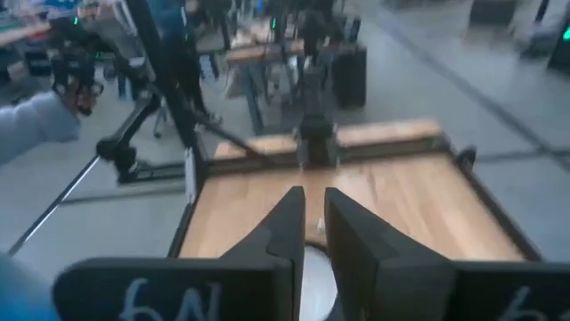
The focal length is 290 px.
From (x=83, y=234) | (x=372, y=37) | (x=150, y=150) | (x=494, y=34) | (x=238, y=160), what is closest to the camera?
(x=238, y=160)

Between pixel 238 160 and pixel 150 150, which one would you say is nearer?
pixel 238 160

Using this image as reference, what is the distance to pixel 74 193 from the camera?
2.357 m

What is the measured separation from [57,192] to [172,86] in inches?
94.15

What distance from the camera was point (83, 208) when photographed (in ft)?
7.208

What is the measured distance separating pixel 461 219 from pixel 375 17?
216.52 inches

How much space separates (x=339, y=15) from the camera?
0.638 m

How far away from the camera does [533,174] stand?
1.835 m

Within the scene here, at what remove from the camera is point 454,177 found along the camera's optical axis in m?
0.749

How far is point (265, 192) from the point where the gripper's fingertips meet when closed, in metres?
0.705

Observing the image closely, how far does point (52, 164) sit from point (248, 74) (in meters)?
2.199

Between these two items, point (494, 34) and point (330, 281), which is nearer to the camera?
point (330, 281)

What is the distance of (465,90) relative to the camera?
9.467ft

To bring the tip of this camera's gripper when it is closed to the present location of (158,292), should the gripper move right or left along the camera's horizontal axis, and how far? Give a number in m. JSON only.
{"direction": "left", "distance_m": 0.025}

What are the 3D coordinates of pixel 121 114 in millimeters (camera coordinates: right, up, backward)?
(-2006, 545, -3522)

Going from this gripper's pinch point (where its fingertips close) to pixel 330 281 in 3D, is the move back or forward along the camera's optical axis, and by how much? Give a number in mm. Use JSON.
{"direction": "forward", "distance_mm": 385}

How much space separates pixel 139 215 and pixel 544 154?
2871mm

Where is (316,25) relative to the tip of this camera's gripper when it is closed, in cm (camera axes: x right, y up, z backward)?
(5.6, 30.2, -50.2)

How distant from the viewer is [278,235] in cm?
7.1

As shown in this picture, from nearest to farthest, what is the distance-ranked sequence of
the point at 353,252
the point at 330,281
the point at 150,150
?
the point at 353,252 → the point at 330,281 → the point at 150,150

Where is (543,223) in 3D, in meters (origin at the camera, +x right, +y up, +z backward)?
(1.385, -0.344, -1.534)

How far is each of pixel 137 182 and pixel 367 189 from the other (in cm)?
69.6

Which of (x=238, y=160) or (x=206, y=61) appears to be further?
(x=206, y=61)

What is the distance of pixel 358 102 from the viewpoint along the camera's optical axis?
2892 millimetres

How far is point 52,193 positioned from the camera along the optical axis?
2.405 m

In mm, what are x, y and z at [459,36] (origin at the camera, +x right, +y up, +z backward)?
(2544, 1796, -4188)

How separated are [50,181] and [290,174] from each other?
107.35 inches
